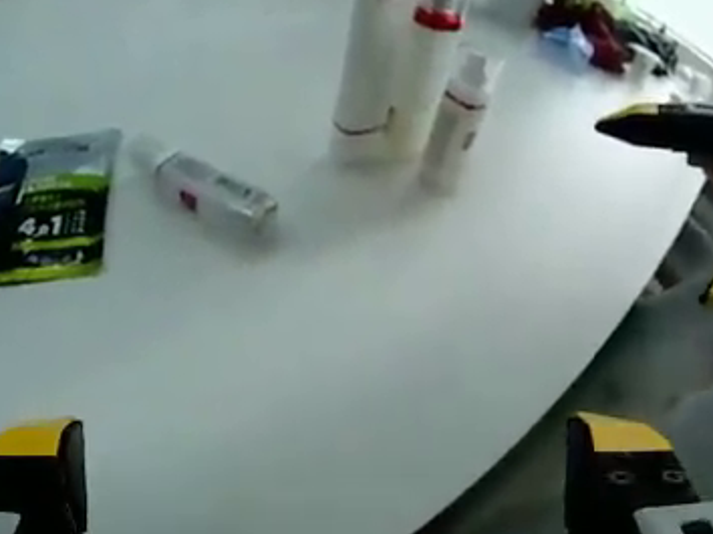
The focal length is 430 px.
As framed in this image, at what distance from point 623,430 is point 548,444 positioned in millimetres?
146

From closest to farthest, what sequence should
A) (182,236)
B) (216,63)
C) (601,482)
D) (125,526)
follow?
(601,482) < (125,526) < (182,236) < (216,63)

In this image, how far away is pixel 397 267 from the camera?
0.278m

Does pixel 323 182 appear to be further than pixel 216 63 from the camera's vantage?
No

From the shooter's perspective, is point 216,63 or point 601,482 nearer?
point 601,482

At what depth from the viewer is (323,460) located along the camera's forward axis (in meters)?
0.189

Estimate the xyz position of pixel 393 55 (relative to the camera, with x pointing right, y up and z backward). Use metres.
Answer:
(0.029, 0.148, -0.274)

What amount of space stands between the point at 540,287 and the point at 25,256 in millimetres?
358

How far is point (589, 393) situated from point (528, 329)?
6.4cm

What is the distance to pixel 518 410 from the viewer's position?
22.7 centimetres

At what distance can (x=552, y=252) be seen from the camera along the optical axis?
1.060 feet

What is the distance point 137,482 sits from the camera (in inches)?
6.27

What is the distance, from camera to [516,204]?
0.354 m

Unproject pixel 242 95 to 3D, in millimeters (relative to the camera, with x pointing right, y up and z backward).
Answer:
(-108, 166, -380)

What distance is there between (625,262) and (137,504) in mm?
407

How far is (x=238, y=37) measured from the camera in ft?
1.576

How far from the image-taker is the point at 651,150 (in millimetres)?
553

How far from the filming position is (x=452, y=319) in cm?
26.0

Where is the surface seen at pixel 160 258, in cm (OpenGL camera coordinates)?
(-12.0, 0.4, -24.2)

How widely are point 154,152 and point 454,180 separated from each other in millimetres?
231

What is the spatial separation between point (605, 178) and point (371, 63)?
1.083 feet

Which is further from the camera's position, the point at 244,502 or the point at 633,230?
the point at 633,230

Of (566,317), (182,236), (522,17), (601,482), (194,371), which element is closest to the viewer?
(601,482)
